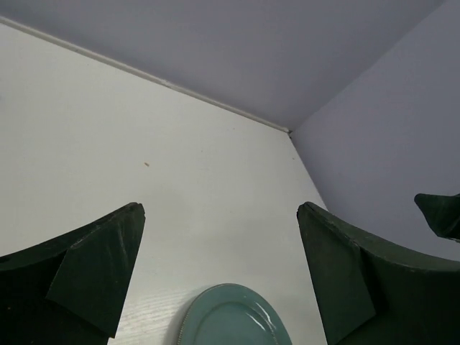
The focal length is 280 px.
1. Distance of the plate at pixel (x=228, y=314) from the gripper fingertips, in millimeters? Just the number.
345
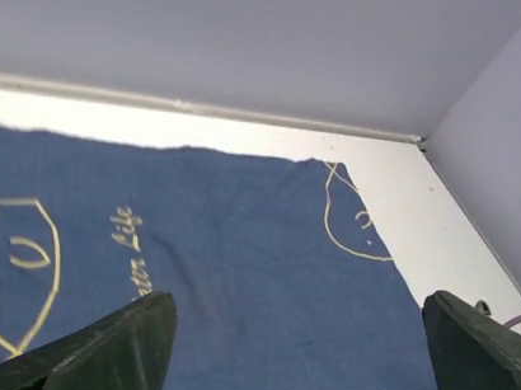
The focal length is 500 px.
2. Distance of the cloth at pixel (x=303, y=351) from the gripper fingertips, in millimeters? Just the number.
393
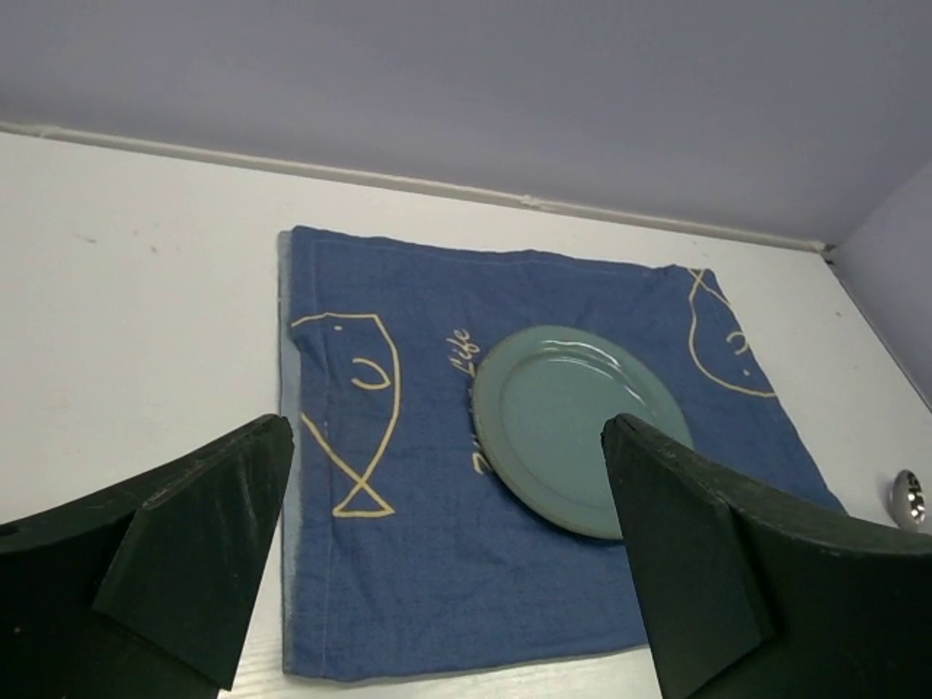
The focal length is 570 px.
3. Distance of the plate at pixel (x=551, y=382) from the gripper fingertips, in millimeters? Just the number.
407
